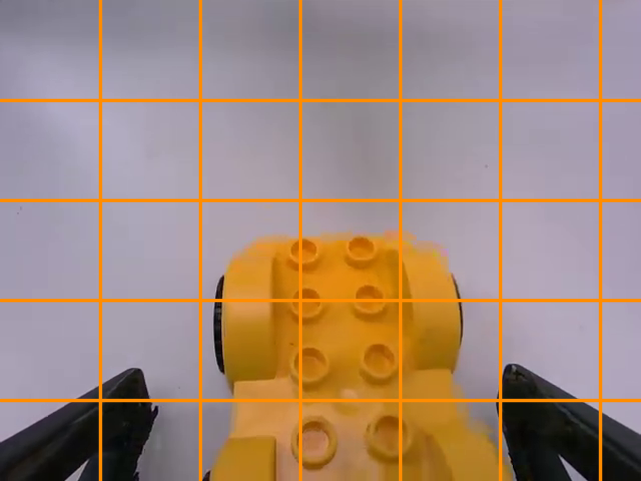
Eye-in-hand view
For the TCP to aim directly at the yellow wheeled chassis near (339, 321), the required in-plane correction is 0.1 inches right and 0.5 inches up.
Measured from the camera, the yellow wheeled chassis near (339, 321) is 3.9 inches away.
